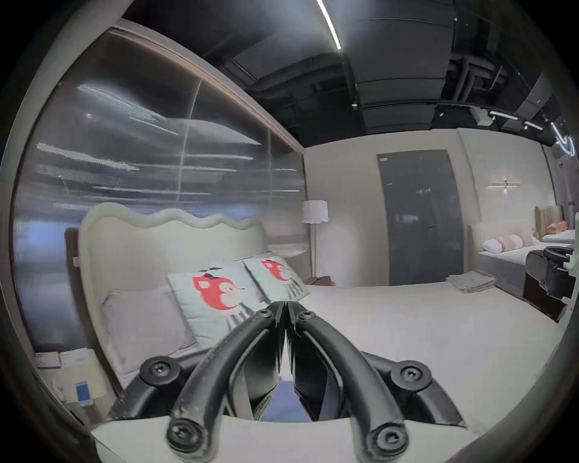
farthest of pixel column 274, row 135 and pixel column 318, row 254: pixel column 318, row 254
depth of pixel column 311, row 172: 3.16 meters
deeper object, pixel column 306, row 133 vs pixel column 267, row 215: pixel column 306, row 133
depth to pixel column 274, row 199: 2.11 meters
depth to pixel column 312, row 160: 3.15 meters
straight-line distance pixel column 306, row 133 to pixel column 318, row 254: 2.50 meters
